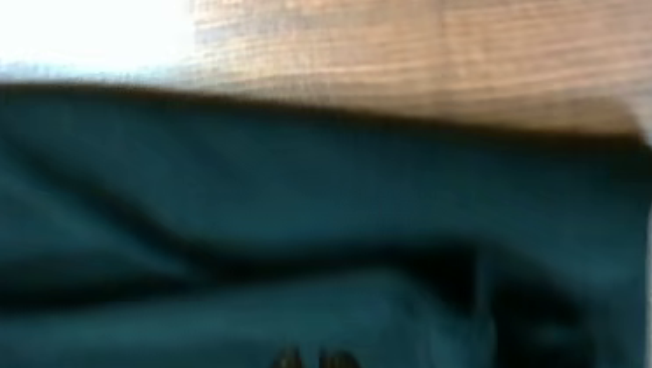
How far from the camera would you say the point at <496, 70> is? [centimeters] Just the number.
17.6
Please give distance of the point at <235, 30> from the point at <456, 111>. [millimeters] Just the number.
77
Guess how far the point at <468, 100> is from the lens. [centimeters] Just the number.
18.2
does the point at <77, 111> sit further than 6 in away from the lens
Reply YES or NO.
YES
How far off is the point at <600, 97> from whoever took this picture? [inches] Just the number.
6.8
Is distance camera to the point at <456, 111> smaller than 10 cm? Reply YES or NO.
NO
